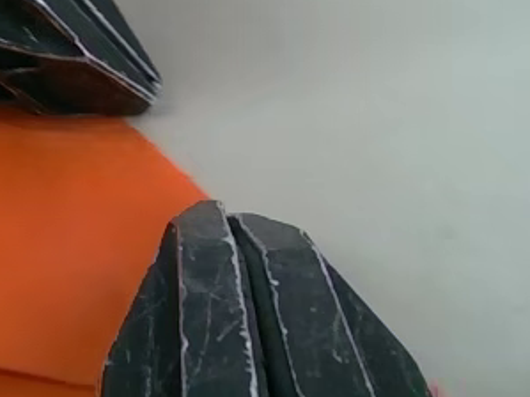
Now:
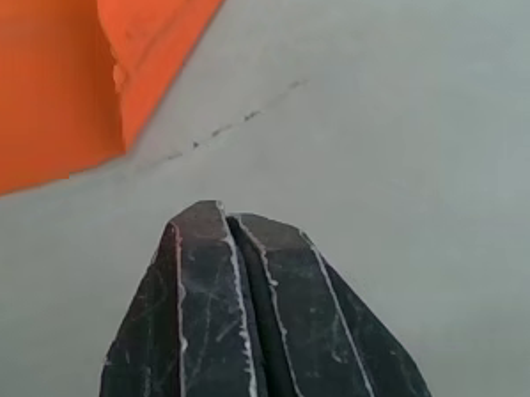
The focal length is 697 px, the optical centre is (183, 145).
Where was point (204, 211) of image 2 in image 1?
on the gripper
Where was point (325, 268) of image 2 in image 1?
on the gripper
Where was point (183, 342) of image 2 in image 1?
on the gripper
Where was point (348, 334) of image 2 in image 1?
on the gripper
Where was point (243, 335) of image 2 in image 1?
on the gripper
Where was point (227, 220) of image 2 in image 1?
on the gripper
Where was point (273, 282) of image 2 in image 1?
on the gripper
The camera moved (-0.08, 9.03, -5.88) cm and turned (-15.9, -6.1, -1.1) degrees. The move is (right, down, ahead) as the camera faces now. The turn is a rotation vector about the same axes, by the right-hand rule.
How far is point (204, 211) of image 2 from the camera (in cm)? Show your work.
In image 1: it moves with the camera, so can't triangulate
Estimated depth: about 8.3 cm
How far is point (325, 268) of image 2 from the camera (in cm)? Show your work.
In image 1: it moves with the camera, so can't triangulate
Estimated depth: about 7.5 cm
